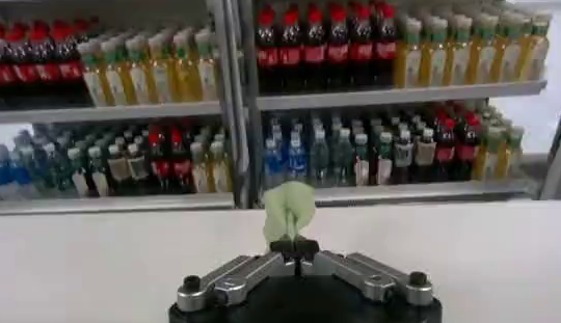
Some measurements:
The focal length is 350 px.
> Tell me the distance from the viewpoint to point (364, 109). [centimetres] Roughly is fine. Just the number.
130
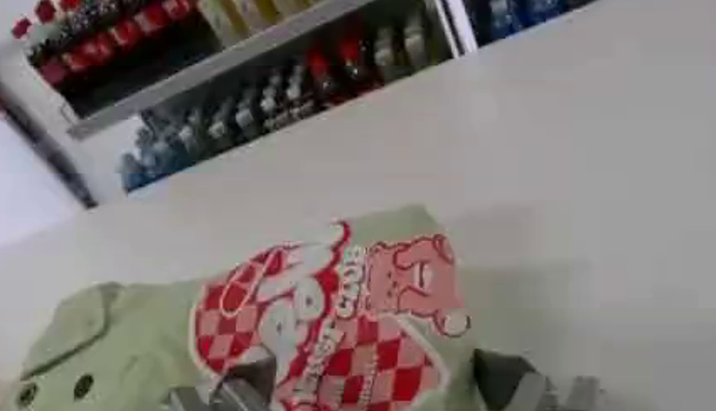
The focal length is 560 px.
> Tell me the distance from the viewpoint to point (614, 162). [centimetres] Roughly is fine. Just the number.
29
